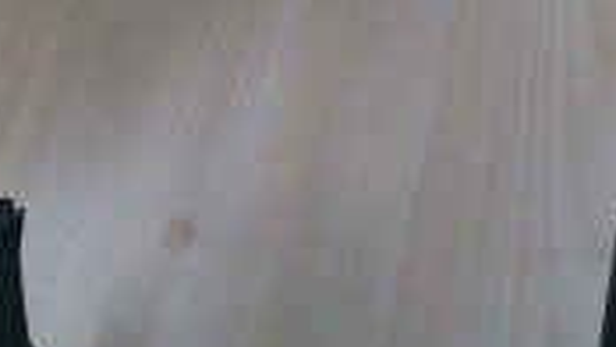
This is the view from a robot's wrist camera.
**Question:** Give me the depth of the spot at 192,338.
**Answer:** Its depth is about 13.9 cm.

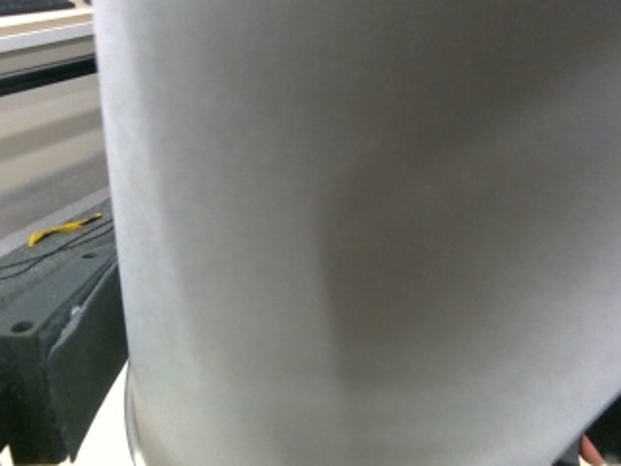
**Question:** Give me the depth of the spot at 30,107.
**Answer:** Its depth is about 129.3 cm.

